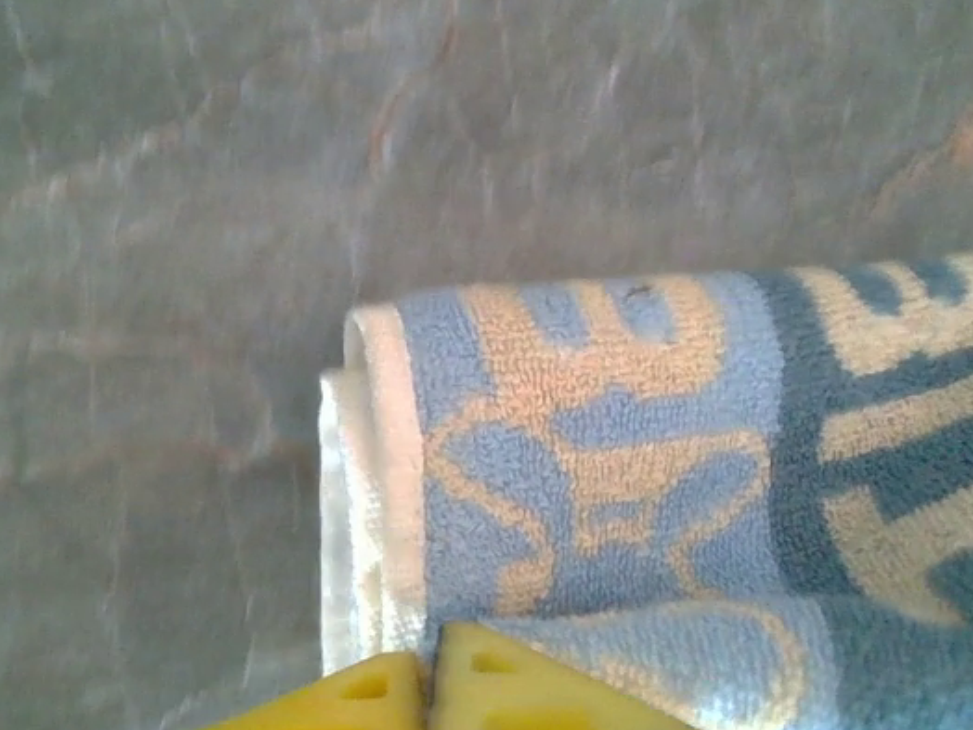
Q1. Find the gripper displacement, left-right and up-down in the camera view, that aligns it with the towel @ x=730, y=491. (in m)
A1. Right by 0.050 m / up by 0.006 m.

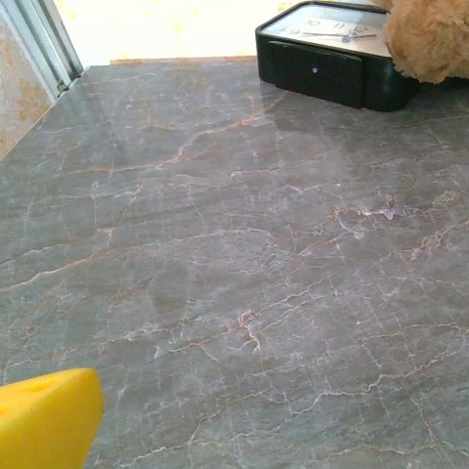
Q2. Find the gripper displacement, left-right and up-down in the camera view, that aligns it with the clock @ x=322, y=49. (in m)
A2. Right by 0.025 m / up by 0.073 m.

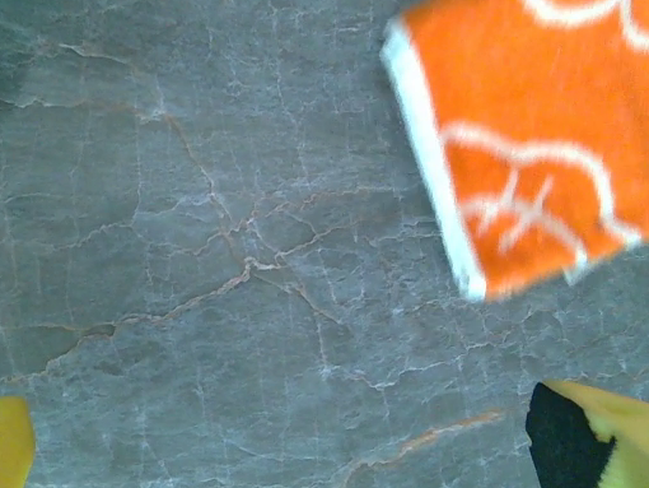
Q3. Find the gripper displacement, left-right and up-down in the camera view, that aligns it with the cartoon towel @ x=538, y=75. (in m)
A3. Right by 0.103 m / up by 0.039 m.

